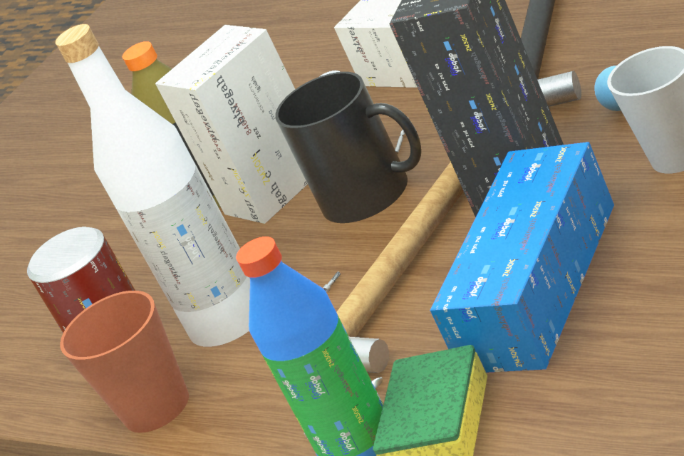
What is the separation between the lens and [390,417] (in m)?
1.391

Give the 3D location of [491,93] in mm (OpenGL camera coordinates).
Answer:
(122, 110, -1538)

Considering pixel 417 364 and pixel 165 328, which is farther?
pixel 165 328

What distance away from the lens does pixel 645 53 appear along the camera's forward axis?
1.562m

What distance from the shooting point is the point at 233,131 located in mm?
1720

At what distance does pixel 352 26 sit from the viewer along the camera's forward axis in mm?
1858

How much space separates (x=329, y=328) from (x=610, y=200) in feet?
1.041

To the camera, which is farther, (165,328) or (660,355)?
(165,328)

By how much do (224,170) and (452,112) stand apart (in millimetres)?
276

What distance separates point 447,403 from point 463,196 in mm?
327

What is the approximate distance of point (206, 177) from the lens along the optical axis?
1.781 metres

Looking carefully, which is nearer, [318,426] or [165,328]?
[318,426]

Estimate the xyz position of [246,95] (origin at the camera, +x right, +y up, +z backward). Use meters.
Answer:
(-0.087, 0.121, -1.725)

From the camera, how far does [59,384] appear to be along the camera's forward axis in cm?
167.8

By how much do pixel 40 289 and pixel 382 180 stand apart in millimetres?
319

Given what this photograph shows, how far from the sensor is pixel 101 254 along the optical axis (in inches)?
63.89

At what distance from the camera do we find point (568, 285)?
1.466 meters
